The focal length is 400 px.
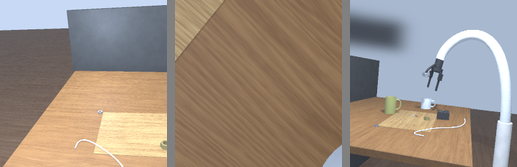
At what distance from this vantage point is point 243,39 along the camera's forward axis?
26.4 cm

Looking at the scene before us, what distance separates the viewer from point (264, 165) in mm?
282

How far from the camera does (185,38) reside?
0.829 feet

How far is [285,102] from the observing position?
279 mm

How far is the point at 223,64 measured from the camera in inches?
10.36

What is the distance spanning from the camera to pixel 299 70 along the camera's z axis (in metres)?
0.277

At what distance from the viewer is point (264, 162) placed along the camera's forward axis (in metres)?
0.281
